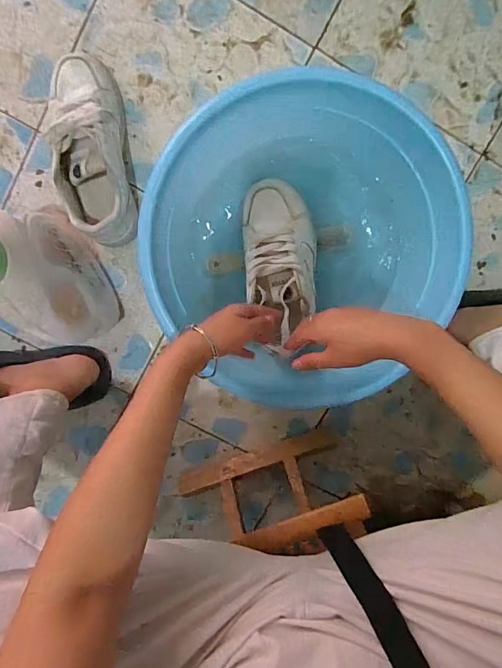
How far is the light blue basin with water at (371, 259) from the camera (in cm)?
56.9
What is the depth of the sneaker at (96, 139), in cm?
55.1
